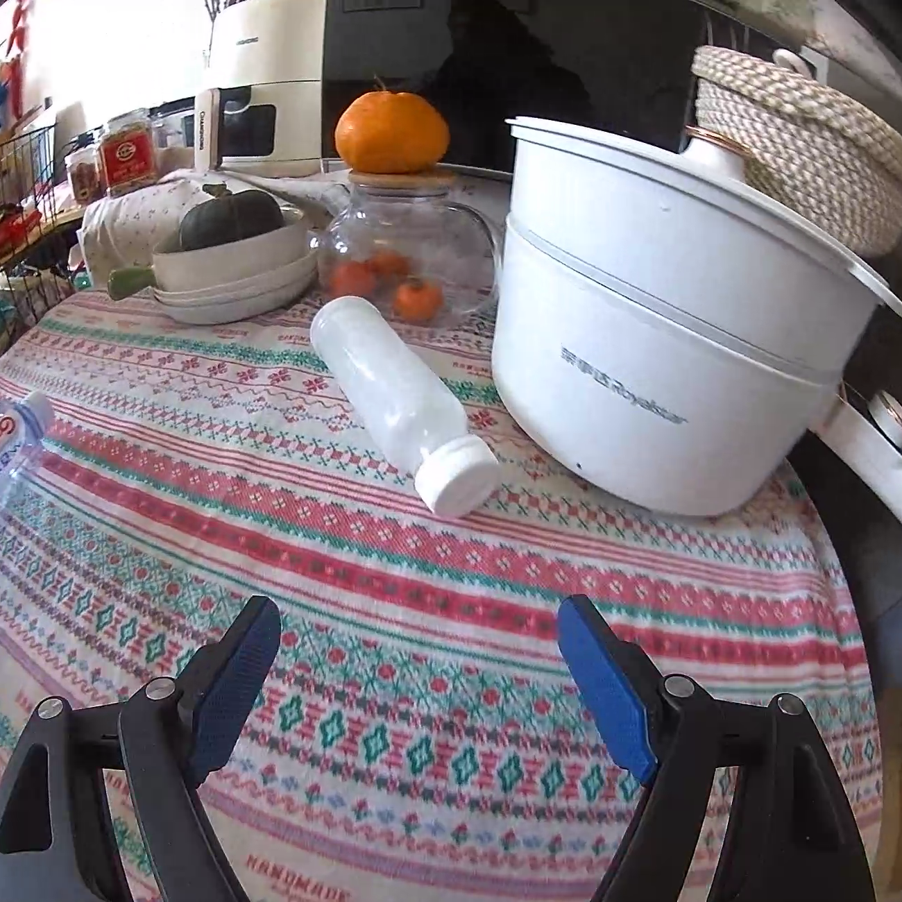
Image question: is the white electric cooking pot at pixel (678, 324) up or down from the white cap at pixel (458, 477)? up
To move the white cap at pixel (458, 477) onto the spot where the small frosted white plastic bottle at pixel (415, 421) is, which way and how far in camera left/right, up/down and forward/back? Measure in cm. 1.8 left, 2.6 up and 1.0 forward
Which way, left or right, should the white electric cooking pot at pixel (678, 324) be dragged across the image to reach the white cap at pixel (458, 477)? left
If the gripper fingers can only open to 2cm, is the small frosted white plastic bottle too wide to fit between them? Answer yes or no. yes
Is the white cap at pixel (458, 477) too wide to fit in the gripper, which opens to 5cm? Answer yes or no. no
